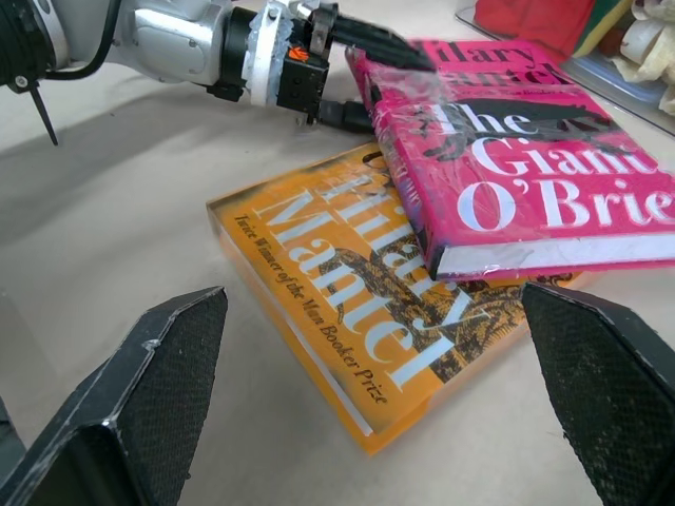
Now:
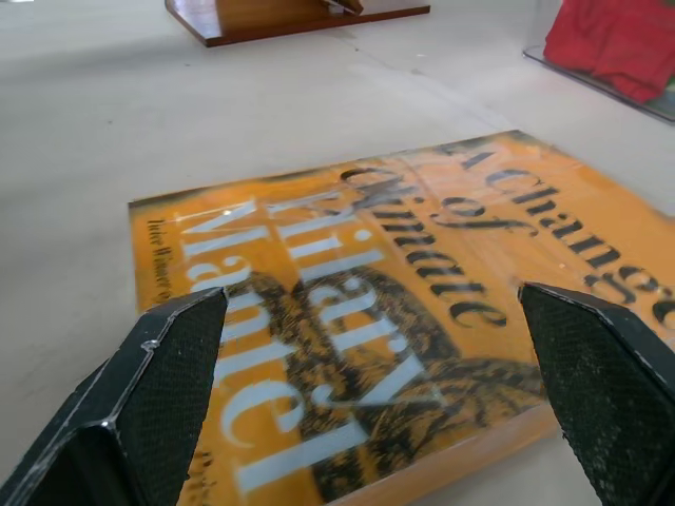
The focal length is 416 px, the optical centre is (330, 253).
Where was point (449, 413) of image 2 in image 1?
[494, 321]
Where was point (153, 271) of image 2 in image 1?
[263, 259]
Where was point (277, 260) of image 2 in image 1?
[350, 238]
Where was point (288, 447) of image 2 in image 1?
[412, 357]
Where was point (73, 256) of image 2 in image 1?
[157, 253]
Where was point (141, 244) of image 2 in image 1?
[241, 238]
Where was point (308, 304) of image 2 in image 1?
[385, 266]
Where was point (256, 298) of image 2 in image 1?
[349, 268]
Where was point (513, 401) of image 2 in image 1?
[525, 308]
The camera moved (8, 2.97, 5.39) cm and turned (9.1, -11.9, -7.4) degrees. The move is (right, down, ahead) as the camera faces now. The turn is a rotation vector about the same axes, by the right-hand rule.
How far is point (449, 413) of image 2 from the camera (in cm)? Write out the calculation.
Same point in image 1: (494, 321)
Lens distortion: small
Corrected for the turn = (494, 321) rotated by (-9.1, 11.9, 7.4) degrees = (598, 434)
Disparity in x = 598 - 449 = 149 px
Pixels from centre = 598 - 330 = 268 px
Depth = (focal length · move right - pixels from centre · move ahead) / disparity = (416 · 8 - 268 · 5.39) / 149 = (3328 - 1444.52) / 149 = 1883.48 / 149 = 12.6 cm
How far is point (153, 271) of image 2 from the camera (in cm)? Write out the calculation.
Same point in image 1: (263, 259)
Lens distortion: small
Corrected for the turn = (263, 259) rotated by (-9.1, 11.9, 7.4) degrees = (345, 322)
Disparity in x = 345 - 153 = 192 px
Pixels from centre = 345 - 330 = 15 px
Depth = (focal length · move right - pixels from centre · move ahead) / disparity = (416 · 8 - 15 · 5.39) / 192 = (3328 - 80.85) / 192 = 3247.15 / 192 = 16.9 cm
